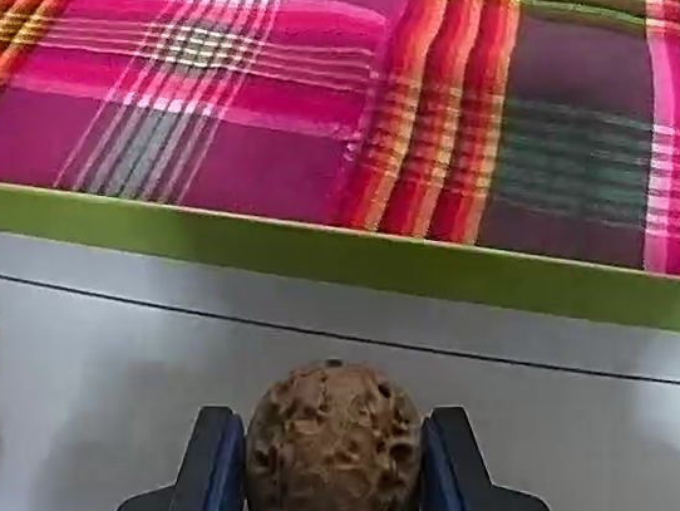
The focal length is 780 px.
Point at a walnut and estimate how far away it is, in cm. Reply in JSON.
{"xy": [331, 440], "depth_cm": 10.2}
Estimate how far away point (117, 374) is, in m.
0.14
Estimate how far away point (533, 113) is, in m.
0.18
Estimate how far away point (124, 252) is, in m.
0.14
